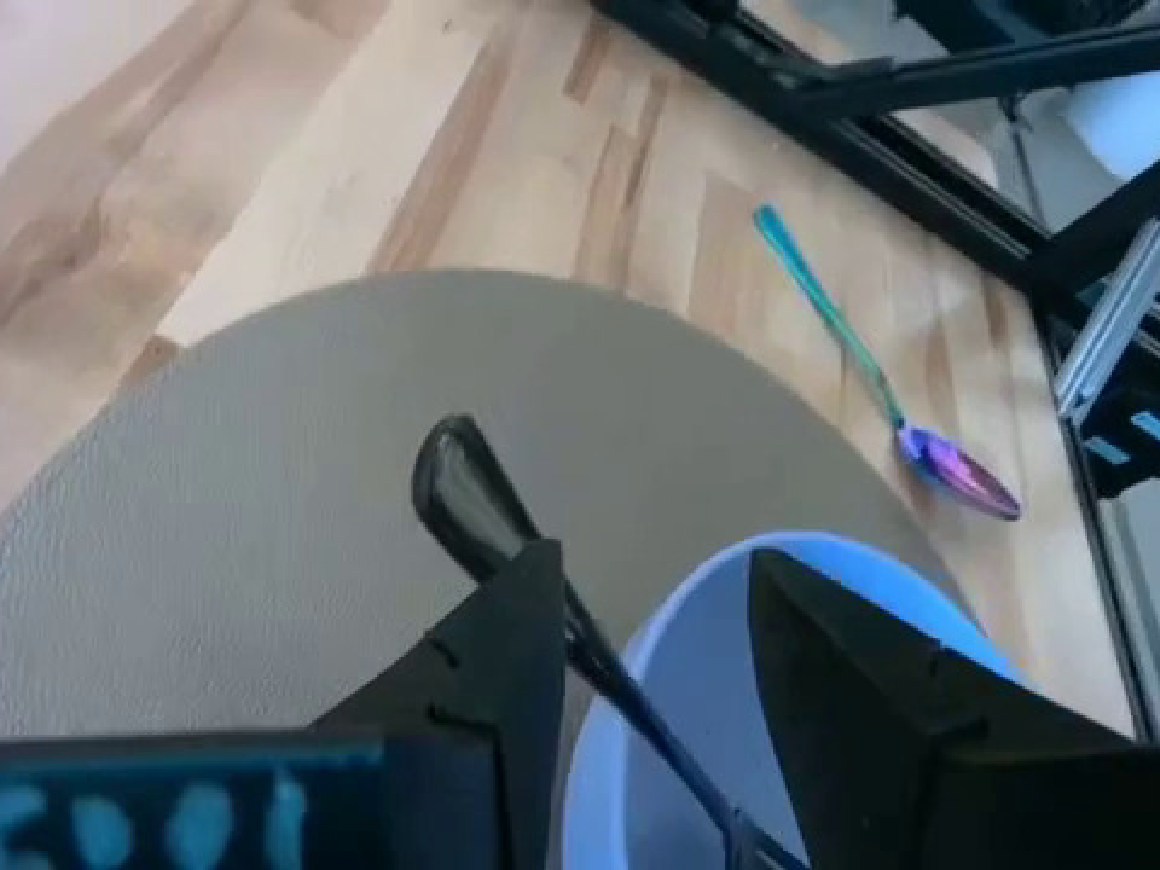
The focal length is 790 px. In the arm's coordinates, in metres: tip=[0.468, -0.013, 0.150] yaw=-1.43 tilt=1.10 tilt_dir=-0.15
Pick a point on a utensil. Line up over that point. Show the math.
Utensil: at (465, 494)
Where the gripper would land: (376, 800)
Gap right in the picture ≈ -0.025 m (as if seen from straight overhead; perspective puts the point's pixel right of the landing spot)
Gap up in the picture ≈ 0.015 m
Picture right, in the arm's axes = (cos(yaw), sin(yaw)) = (cos(-1.43), sin(-1.43)) = (0.140, -0.990)
Picture up, in the arm's axes = (-sin(yaw), cos(yaw)) = (0.990, 0.140)
Move = gap right × picture right + gap up × picture up = -0.025 × (0.140, -0.990) + 0.015 × (0.990, 0.140) = (0.011, 0.027) m
New position = tip + move = (0.468, -0.013) + (0.011, 0.027) = (0.479, 0.014) m
Length of the move = √(0.011² + 0.027²) = 0.029 m
Lined up to begin with (within 0.02 m)? 0.029 ≥ 0.02, so no
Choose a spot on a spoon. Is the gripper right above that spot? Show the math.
Spoon: at (878, 385)
Where the gripper would land: (376, 800)
Gap right in the picture ≈ 0.227 m
Gap up in the picture ≈ 0.233 m
Picture right, in the arm's axes = (cos(yaw), sin(yaw)) = (cos(-1.43), sin(-1.43)) = (0.140, -0.990)
Picture up, in the arm's axes = (-sin(yaw), cos(yaw)) = (0.990, 0.140)
Move = gap right × picture right + gap up × picture up = 0.227 × (0.140, -0.990) + 0.233 × (0.990, 0.140) = (0.262, -0.192) m
New position = tip + move = (0.468, -0.013) + (0.262, -0.192) = (0.730, -0.205) m
Length of the move = √(0.262² + (-0.192)²) = 0.325 m
Lined up (within 0.02 m)? 0.325 ≥ 0.02, so no
